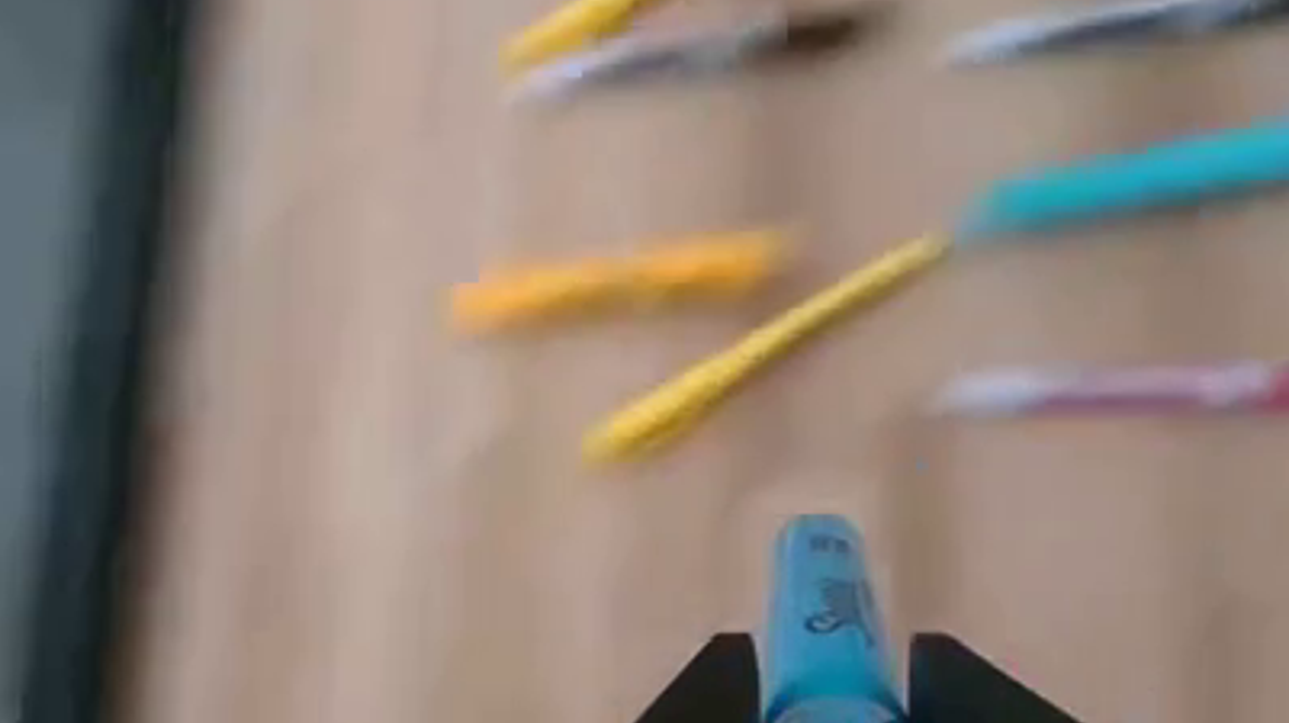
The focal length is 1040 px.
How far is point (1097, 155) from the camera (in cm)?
34.0
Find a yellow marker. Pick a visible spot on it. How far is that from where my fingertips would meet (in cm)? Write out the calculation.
Where the fingertips would meet: pixel (841, 692), depth ~ 11.0 cm
Yellow marker: pixel (660, 416), depth ~ 35.7 cm
Ahead = object depth - fingertip depth = 35.7 - 11.0 = 24.7 cm
Right of the fingertips ~ -3.9 cm
Down from the fingertips ~ -5.1 cm
Total distance = sqrt(ahead**2 + right**2 + down**2) = sqrt(24.7**2 + (-3.9)**2 + (-5.1)**2) = 25.5 cm
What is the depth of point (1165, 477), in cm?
31.6
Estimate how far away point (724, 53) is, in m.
0.39
